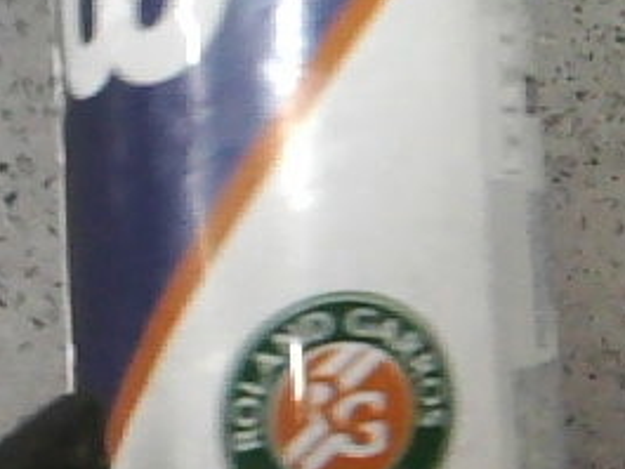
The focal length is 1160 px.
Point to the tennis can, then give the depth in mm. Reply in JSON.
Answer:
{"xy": [298, 199], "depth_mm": 120}

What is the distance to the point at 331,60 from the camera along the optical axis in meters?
0.12

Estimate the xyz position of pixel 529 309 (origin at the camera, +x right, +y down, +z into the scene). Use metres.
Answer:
(0.024, 0.009, 0.130)

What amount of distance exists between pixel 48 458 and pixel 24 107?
0.12m

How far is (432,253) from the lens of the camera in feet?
0.40

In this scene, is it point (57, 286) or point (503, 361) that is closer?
point (503, 361)

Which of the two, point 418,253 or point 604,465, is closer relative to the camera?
point 418,253

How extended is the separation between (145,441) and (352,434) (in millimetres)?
21

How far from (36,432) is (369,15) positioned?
0.166 ft

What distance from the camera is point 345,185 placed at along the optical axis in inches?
4.73

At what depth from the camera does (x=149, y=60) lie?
0.399 ft

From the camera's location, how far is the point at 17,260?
213 millimetres

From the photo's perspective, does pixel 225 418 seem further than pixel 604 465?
No

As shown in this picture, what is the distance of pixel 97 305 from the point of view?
0.420ft

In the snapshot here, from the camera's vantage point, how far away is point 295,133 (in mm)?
119

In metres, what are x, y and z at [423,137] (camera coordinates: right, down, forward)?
(0.012, -0.010, 0.122)

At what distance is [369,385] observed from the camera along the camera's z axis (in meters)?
0.12
